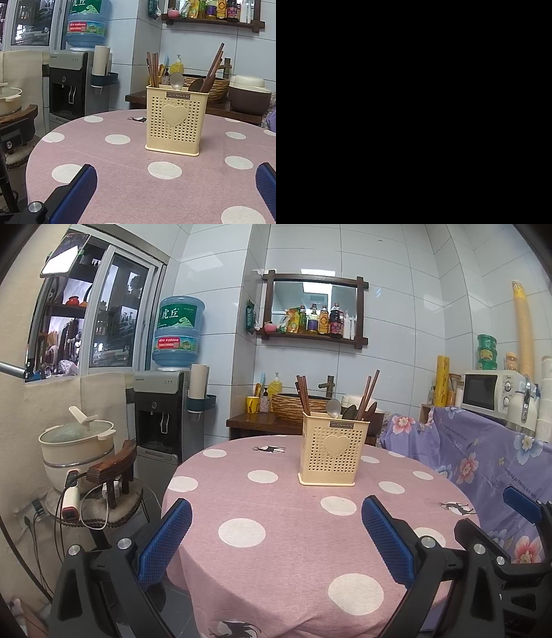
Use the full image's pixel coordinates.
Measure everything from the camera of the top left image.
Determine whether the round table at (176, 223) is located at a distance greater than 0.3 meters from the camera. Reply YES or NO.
NO

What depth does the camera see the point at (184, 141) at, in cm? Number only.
46.0

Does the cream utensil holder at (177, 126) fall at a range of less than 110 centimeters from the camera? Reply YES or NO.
YES

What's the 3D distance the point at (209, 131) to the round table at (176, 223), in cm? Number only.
44.1

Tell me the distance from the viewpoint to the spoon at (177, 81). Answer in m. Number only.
0.465

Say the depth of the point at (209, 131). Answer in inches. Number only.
25.0

